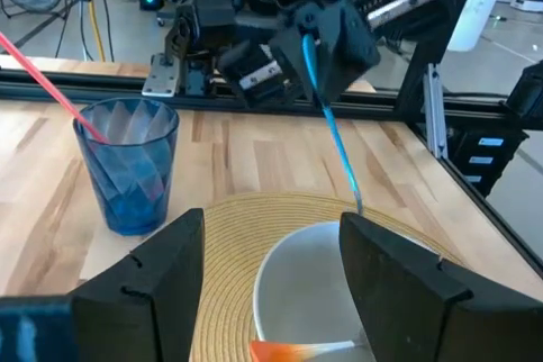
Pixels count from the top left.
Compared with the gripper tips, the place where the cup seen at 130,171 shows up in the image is higher.
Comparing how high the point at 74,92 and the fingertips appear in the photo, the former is higher.
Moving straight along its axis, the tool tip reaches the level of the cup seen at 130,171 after 7.5 inches.
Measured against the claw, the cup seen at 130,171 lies left.
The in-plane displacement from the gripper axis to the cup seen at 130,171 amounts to 4.2 inches to the left and 2.2 inches down.
